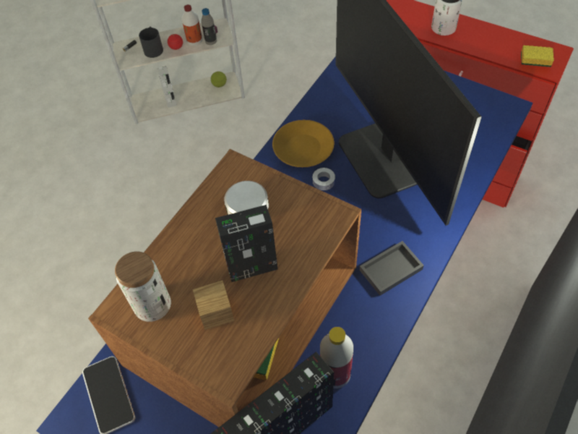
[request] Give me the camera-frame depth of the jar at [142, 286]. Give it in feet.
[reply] Somewhere near 3.4 feet.
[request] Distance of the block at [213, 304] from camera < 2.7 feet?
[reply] Nope.
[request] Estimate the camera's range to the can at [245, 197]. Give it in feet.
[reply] Roughly 4.1 feet.
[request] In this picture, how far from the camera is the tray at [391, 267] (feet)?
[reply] It's about 4.7 feet away.
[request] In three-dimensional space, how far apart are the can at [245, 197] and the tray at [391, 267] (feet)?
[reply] About 1.3 feet, straight-line.
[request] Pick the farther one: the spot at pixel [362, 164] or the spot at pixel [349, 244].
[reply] The spot at pixel [362, 164], I'd say.
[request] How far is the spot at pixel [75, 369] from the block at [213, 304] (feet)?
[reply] It's about 4.5 feet.
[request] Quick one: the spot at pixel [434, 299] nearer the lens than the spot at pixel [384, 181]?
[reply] Nope.
